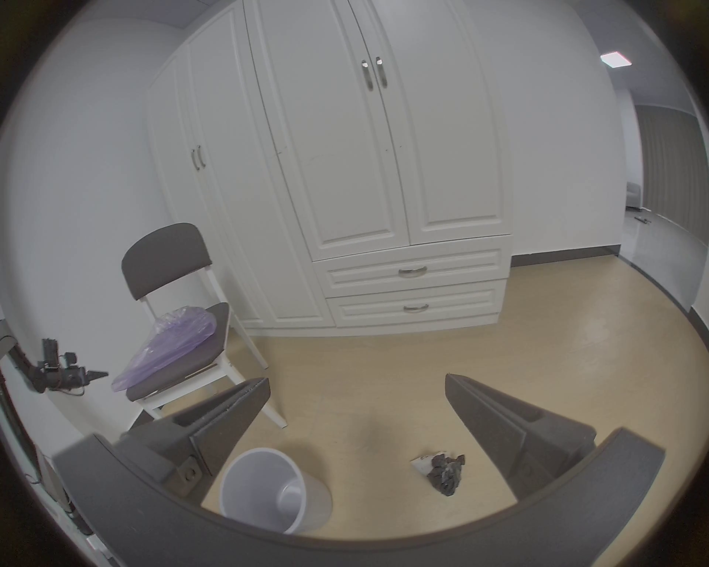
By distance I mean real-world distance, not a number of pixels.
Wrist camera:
[request] How far is the spot at x=341, y=234 from the spot at x=478, y=177?
[reply] The segment joining the spot at x=341, y=234 and the spot at x=478, y=177 has a length of 523 mm.
[request] How far back from the lens is the spot at x=425, y=168?
[reply] The depth at the spot at x=425, y=168 is 537 mm.
[request] Which is nearer in depth, the spot at x=500, y=321 or the spot at x=526, y=226?
[reply] Looking at the spot at x=500, y=321 and the spot at x=526, y=226, what sits nearer the lens is the spot at x=500, y=321.
[request] Check whether the distance from the camera to the spot at x=374, y=135 exceeds 400 mm. (yes/no)
[reply] yes
[request] Give me the depth of the spot at x=338, y=155.
[reply] The picture puts the spot at x=338, y=155 at a depth of 564 mm.
